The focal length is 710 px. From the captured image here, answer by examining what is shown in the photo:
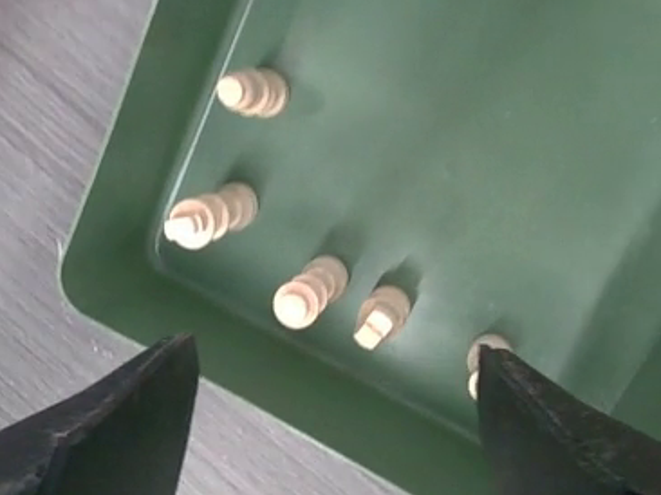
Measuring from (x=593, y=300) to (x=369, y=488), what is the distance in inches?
4.65

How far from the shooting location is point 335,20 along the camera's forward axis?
254 millimetres

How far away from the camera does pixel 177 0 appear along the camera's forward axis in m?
0.22

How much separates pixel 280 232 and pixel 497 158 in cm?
8.6

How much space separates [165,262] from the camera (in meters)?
0.29

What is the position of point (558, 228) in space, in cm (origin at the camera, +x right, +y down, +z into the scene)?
(8.1, -0.7, 25.0)

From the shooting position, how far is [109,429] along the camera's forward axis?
0.322ft

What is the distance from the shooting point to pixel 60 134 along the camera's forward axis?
0.949 feet

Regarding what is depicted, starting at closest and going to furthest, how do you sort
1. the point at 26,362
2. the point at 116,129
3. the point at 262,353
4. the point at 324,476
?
the point at 116,129
the point at 262,353
the point at 324,476
the point at 26,362

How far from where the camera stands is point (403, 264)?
266 mm

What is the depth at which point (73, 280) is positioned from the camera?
0.24 m

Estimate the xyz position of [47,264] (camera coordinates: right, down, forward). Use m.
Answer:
(-0.120, 0.007, 0.303)

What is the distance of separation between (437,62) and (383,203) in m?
0.05

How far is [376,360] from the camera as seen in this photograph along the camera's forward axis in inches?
10.83

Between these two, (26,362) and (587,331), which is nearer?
(587,331)

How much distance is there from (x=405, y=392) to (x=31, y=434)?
0.647ft

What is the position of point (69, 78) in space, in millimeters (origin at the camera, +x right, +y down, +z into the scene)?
(-103, -67, 284)

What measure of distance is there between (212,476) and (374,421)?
0.295 ft

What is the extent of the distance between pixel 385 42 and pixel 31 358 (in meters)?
0.20

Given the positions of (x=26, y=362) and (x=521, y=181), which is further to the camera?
(x=26, y=362)

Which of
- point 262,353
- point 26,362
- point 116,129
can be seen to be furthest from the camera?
point 26,362

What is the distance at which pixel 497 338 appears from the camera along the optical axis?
0.850 ft

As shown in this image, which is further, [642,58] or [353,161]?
[353,161]
